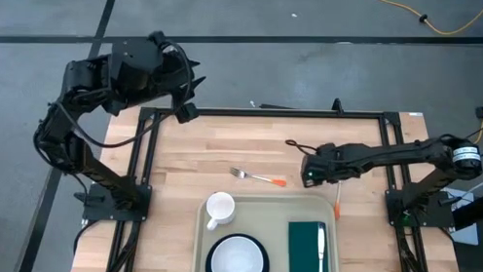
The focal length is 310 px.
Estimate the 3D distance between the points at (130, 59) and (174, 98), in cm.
16.3
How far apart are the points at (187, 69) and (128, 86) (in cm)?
10.9
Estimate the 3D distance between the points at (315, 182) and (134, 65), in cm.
60.3
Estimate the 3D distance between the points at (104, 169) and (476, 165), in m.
0.885
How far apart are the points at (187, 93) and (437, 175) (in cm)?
63.7
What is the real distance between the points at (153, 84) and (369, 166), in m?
0.516
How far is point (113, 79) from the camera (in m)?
0.506
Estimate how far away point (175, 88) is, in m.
0.586
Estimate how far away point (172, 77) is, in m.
0.566
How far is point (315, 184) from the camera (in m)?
0.922
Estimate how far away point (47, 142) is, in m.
0.605
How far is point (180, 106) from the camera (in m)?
0.622
